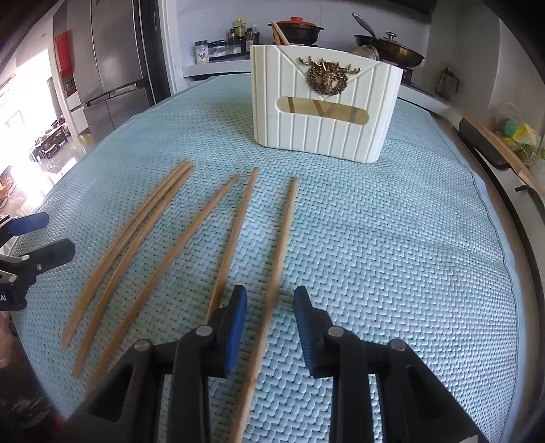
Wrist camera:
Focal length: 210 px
How far do you reckon pixel (332, 350) is from pixel (232, 165) (millimeters)?
Answer: 201 millimetres
For this image, determine the depth of pixel (220, 235). (in millimeters)
Answer: 155 millimetres
Guess how far pixel (218, 328) is from the lens. (in millimeters)
Answer: 77 millimetres
closer to camera: pixel (330, 76) or pixel (332, 350)?
Answer: pixel (332, 350)
whats closer to the camera pixel (232, 165) or pixel (250, 395)
Answer: pixel (250, 395)
Looking at this photo, what's the depth of pixel (367, 355) (millimeters)?
Answer: 63 millimetres
How far apart, point to point, are pixel (220, 235) and pixel (367, 355) (millimeters)?
Answer: 126 millimetres
